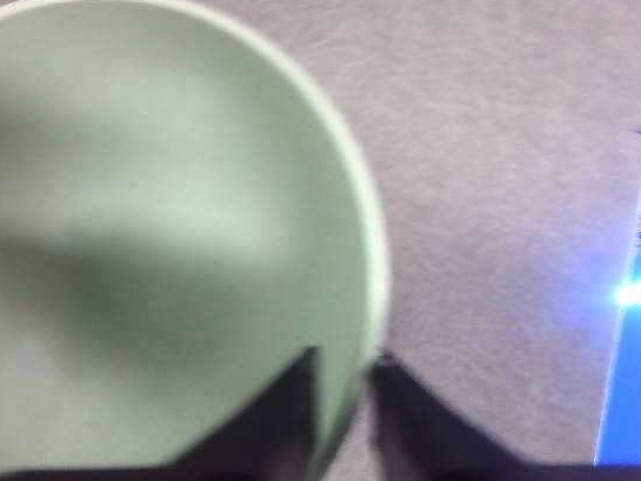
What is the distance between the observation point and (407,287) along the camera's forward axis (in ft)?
0.819

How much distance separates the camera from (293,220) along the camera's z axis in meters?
0.181

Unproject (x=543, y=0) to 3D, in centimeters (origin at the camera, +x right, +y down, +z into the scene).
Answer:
(11.3, -12.2, 27.1)

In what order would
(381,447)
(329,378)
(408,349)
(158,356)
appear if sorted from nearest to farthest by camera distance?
(381,447)
(329,378)
(158,356)
(408,349)

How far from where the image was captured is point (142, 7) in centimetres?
15.0

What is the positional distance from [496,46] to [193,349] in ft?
0.671

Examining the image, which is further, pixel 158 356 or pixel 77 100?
pixel 158 356

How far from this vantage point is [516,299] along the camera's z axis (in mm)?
248

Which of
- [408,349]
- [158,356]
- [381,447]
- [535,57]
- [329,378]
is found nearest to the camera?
[381,447]

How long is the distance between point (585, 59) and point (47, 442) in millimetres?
285

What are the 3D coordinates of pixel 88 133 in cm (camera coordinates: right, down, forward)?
(-7.7, -3.5, 18.3)

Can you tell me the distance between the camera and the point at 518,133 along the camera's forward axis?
0.260 m

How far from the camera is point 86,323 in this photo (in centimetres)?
19.8

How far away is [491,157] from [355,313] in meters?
0.151

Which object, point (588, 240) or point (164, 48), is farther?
point (588, 240)

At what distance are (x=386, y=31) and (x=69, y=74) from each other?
15.8 centimetres

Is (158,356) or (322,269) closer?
(322,269)

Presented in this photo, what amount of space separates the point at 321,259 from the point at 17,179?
0.345 feet

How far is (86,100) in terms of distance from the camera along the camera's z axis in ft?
0.576

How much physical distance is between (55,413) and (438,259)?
168 mm

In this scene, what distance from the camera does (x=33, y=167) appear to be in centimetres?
18.4

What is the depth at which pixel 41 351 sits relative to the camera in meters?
0.191

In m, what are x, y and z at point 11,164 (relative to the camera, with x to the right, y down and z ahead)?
(-0.101, -0.025, 0.181)
